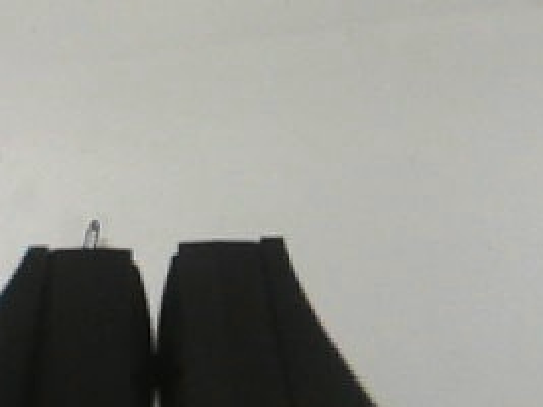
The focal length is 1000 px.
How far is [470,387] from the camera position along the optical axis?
0.44 meters

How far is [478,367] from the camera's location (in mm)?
447

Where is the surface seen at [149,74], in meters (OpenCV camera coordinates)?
(-0.065, -0.069, 0.534)

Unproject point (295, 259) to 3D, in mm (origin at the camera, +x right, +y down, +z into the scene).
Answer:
(11, 25, 473)

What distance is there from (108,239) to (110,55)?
0.12 m

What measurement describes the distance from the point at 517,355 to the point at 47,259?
0.37 m

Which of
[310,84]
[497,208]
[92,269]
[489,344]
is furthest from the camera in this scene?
[310,84]

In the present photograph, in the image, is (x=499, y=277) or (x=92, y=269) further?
(x=499, y=277)

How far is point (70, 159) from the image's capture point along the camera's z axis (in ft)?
1.65

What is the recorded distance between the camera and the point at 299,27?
21.80 inches

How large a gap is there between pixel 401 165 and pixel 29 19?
0.734 ft

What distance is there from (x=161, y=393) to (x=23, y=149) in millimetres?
432

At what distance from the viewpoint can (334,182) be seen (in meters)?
0.50

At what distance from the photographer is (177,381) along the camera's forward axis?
90 millimetres

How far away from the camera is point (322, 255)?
47.5 centimetres

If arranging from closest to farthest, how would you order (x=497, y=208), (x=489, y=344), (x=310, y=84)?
1. (x=489, y=344)
2. (x=497, y=208)
3. (x=310, y=84)

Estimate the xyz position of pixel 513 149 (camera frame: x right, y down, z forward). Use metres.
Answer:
(0.117, -0.027, 0.510)

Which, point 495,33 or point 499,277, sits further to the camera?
point 495,33

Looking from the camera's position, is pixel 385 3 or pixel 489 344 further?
pixel 385 3

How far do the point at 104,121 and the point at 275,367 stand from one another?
0.44 metres

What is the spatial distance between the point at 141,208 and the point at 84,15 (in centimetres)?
13.7

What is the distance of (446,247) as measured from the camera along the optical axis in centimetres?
47.9

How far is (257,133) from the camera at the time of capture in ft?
1.68
